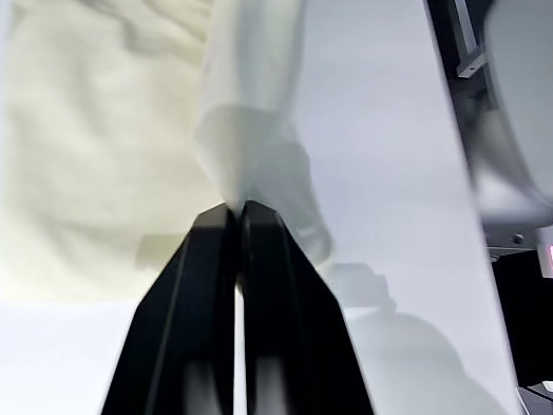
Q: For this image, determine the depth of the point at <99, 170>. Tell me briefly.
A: The camera is 18.6 cm from the point at <99, 170>.
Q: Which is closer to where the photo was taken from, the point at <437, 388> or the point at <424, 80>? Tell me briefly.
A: The point at <437, 388> sits closer.
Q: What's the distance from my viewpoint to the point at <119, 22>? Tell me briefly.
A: I'd say 22.4 cm.
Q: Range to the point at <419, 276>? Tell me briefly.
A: Around 18.4 cm.
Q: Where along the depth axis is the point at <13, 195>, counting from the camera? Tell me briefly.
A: It's about 17.5 cm away.
